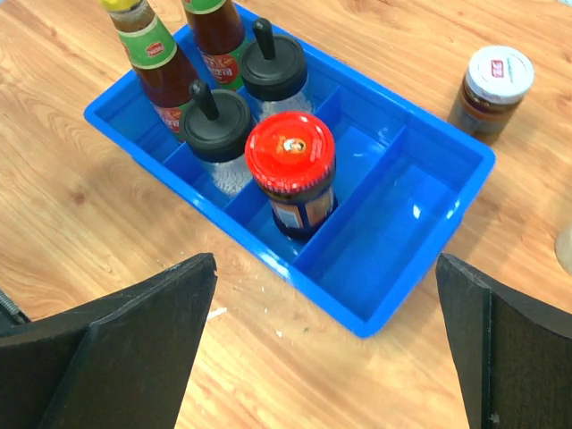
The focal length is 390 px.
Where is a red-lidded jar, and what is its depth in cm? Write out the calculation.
Position in the image: (289, 143)
Edge pixels: (263, 190), (334, 156)
Size in the image = √((334 − 263)² + (190 − 156)²) = 79 px
True size ≈ 5.6 cm
Distance from the camera = focal length × true size ÷ size in the image = 390 × 5.6 ÷ 79 = 27.6 cm
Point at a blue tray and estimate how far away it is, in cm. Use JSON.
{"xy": [415, 167], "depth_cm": 42.5}
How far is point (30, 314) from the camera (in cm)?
37.9
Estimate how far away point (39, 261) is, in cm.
40.0
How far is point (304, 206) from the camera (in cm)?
30.6
